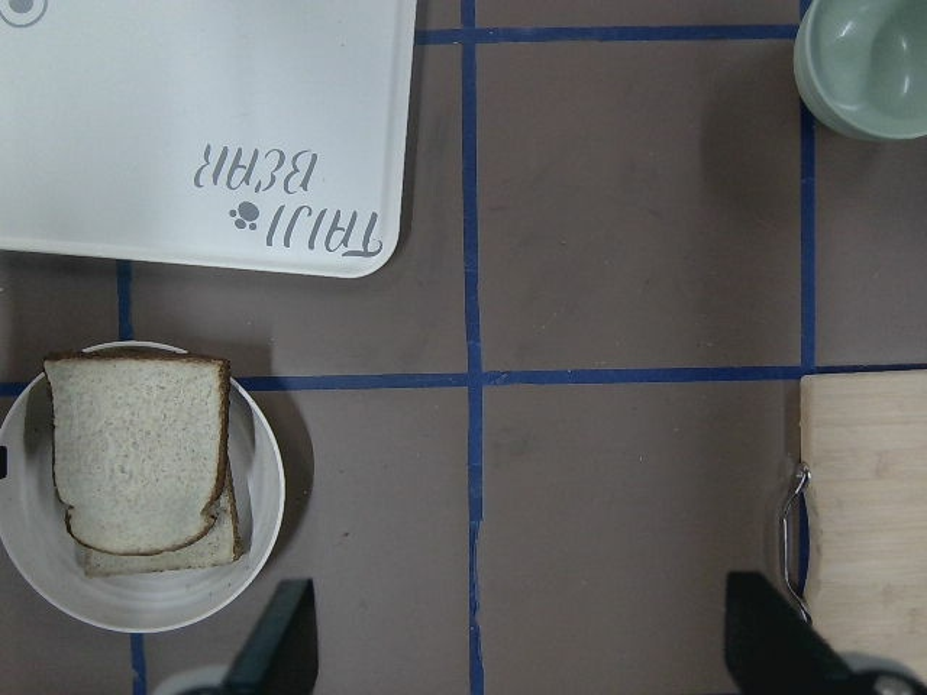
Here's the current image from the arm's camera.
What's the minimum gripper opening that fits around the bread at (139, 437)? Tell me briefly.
The bread at (139, 437) is approximately 10.6cm in width.
